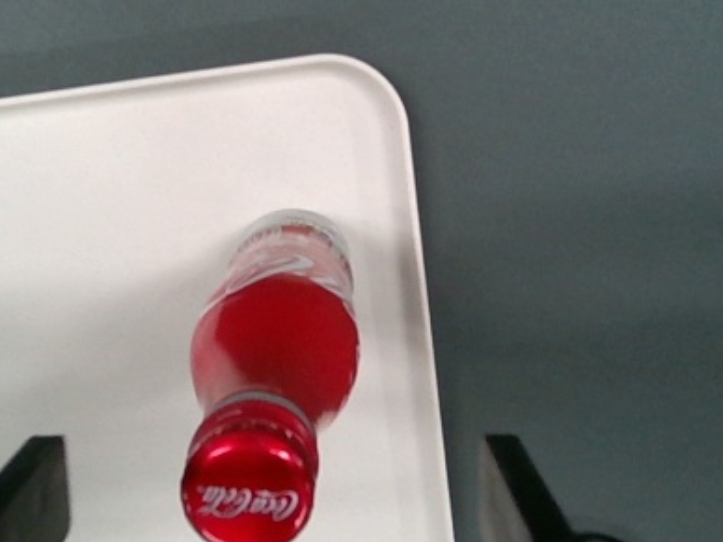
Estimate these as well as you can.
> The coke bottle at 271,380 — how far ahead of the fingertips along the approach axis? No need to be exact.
3 cm
